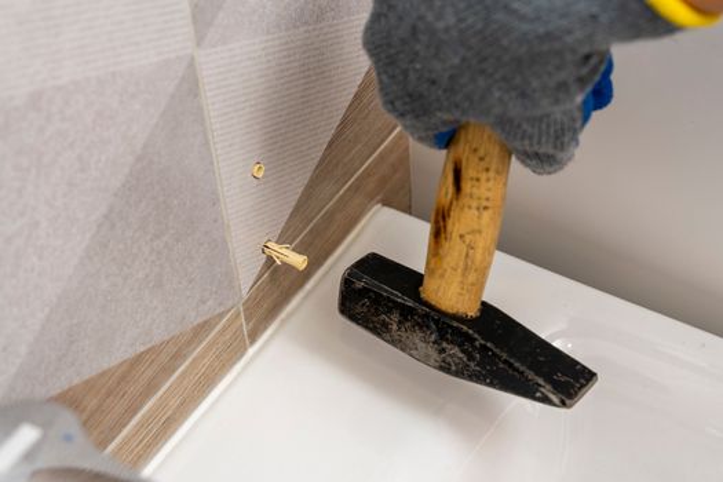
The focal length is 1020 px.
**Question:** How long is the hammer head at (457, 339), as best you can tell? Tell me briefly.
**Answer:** Best guess, 11.7 centimetres.

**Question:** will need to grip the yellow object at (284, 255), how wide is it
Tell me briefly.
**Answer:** Around 0.9 centimetres, I'd say.

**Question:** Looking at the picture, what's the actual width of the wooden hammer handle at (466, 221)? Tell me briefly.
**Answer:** That'd be about 2.8 centimetres.

